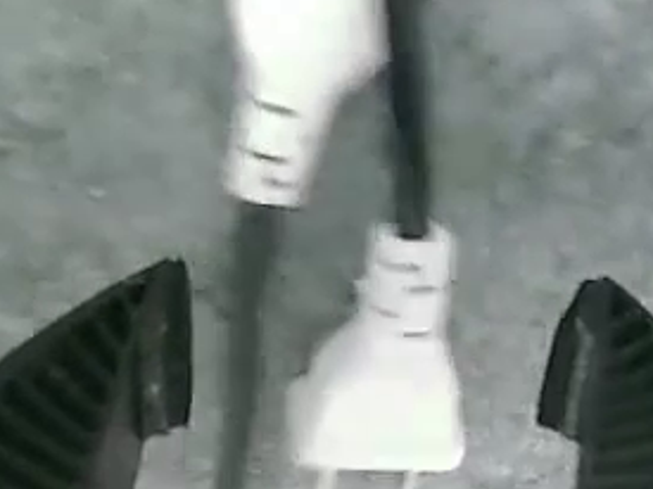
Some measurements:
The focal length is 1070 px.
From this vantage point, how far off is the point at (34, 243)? about 14.7 cm
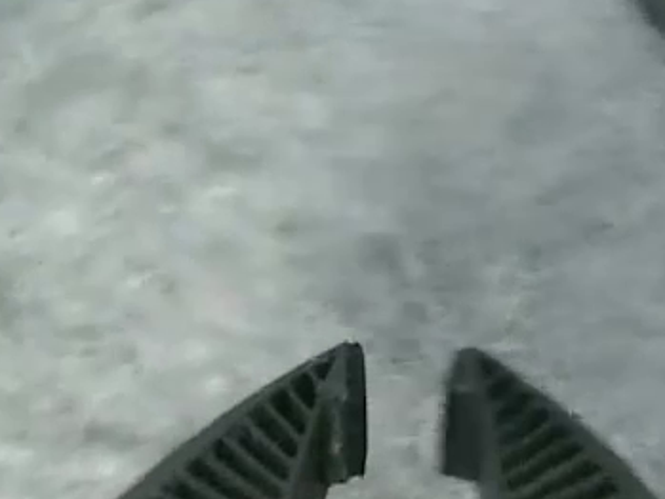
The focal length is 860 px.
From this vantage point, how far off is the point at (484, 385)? about 11.7 cm
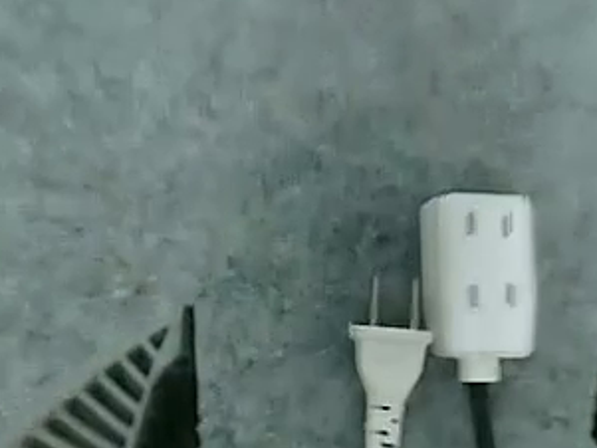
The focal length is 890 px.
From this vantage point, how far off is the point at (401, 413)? about 27.7 cm
